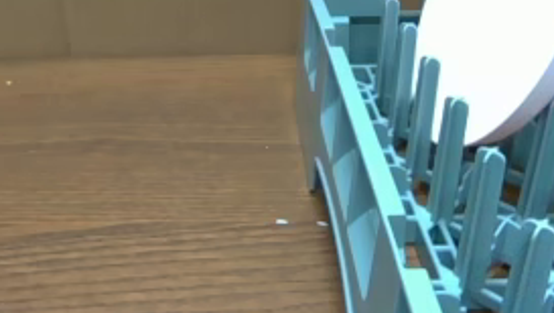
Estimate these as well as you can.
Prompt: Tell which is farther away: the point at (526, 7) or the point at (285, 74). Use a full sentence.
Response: Comparing the point at (285, 74) and the point at (526, 7), the more distant object is the point at (285, 74).

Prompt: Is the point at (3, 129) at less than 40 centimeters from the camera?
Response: No

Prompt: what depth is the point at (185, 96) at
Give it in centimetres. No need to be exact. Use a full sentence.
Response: The point at (185, 96) lies at roughly 56 centimeters from the camera.

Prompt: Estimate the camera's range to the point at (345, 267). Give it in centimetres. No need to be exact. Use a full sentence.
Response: Seen from the camera, the point at (345, 267) lies at a depth of 32 centimeters.

